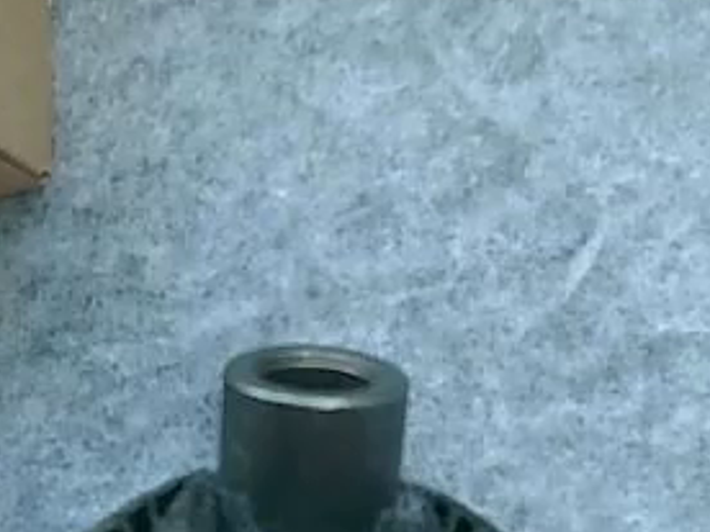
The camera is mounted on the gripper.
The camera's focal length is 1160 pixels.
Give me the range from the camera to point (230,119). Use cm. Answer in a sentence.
From where the picture was taken, point (230,119) is about 20.3 cm away.
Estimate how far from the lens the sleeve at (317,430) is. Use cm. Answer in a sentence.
The sleeve at (317,430) appears at a camera distance of 10.7 cm.
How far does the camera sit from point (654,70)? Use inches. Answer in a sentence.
Point (654,70) is at a depth of 7.0 in.
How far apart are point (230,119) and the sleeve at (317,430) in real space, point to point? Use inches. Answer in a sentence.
The sleeve at (317,430) lies at a distance from point (230,119) of about 4.2 in.
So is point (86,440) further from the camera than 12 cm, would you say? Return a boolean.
true
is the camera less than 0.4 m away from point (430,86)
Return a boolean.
true
